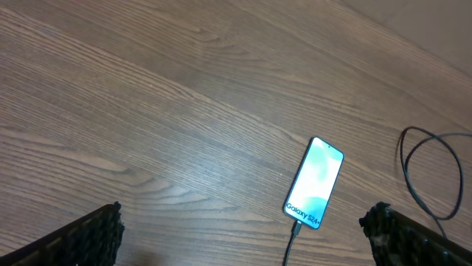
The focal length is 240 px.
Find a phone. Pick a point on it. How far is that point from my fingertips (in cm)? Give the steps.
Where the fingertips would meet: at (234, 218), depth ≈ 9.5 cm
Phone: at (308, 196), depth ≈ 43.0 cm
Forward = object depth − fingertip depth = 43.0 − 9.5 = 33.5 cm
Right of the fingertips ≈ 13.0 cm
Down from the fingertips ≈ 8.0 cm
Straight-line distance = √(forward² + right² + down²) = √(33.5² + 13.0² + 8.0²) = 36.8 cm
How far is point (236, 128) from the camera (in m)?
0.428
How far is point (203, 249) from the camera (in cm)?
36.9
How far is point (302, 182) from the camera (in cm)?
43.4
